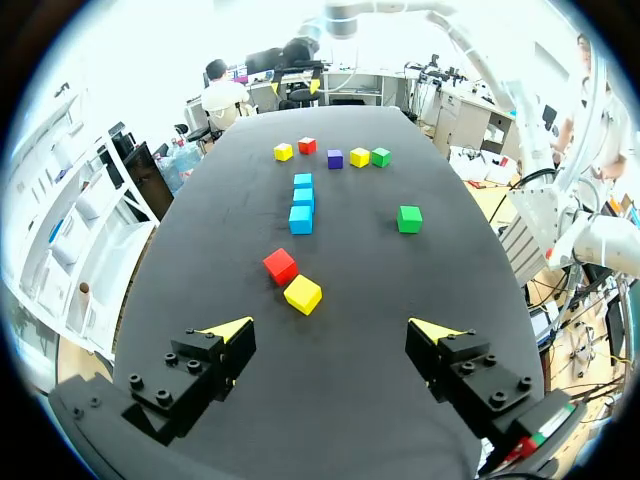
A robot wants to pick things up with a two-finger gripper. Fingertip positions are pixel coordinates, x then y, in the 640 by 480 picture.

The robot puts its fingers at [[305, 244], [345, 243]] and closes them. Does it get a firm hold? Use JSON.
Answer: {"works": false, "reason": "misses"}

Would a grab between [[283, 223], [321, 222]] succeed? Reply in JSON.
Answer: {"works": true}

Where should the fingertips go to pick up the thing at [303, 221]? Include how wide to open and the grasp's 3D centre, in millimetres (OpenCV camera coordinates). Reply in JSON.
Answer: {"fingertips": [[285, 225], [318, 223]], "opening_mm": 52, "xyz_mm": [-43, -31, 322]}

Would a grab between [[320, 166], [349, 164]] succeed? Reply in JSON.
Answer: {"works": true}

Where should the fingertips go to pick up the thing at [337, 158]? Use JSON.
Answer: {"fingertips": [[323, 163], [346, 162]]}

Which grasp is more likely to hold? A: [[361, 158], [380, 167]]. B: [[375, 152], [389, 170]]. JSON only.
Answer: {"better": "B", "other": "slips"}

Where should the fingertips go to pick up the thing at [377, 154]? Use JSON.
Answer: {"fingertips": [[368, 156], [393, 163]]}

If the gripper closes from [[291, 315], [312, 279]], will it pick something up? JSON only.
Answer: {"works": true}

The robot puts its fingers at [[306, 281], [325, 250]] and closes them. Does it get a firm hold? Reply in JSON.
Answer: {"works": false, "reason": "finger_hits_object"}

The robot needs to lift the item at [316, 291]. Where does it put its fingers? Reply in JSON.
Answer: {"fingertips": [[290, 322], [319, 277]]}

